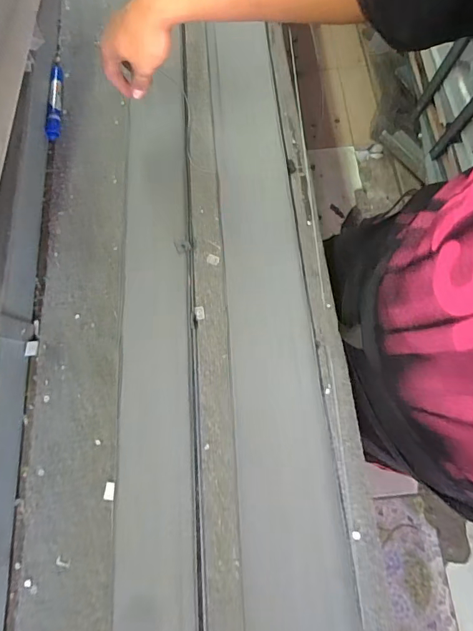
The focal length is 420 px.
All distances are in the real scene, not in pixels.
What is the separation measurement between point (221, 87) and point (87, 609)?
26.18 inches

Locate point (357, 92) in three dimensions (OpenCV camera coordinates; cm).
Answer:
(47.8, -89.3, 145.5)

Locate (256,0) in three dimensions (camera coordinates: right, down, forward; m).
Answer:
(0.019, -0.310, 0.341)

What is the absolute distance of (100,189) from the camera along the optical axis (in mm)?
598

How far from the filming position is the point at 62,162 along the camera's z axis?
1.997 feet

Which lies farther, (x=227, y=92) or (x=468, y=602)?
(x=468, y=602)

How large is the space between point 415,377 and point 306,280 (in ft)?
0.762

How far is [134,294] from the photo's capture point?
0.557 metres

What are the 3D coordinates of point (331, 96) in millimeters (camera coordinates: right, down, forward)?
(380, -885, 1475)

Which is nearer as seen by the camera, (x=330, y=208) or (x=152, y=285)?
(x=152, y=285)

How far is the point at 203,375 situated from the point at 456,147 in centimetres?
89.8

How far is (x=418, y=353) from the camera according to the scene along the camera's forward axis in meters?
0.363

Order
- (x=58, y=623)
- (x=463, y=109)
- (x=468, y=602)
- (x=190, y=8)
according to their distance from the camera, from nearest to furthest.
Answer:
(x=190, y=8) → (x=58, y=623) → (x=463, y=109) → (x=468, y=602)

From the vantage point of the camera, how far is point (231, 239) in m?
0.585

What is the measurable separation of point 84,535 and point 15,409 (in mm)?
161

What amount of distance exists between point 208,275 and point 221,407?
165 mm

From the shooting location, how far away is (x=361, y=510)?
55.1 cm

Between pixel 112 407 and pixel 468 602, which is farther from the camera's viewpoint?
pixel 468 602

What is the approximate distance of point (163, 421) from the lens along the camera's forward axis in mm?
558

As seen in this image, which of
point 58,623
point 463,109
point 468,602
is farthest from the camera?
point 468,602

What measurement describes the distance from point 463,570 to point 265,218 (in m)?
1.330

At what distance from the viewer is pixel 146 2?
35.9 centimetres

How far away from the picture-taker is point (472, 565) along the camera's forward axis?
1.436m
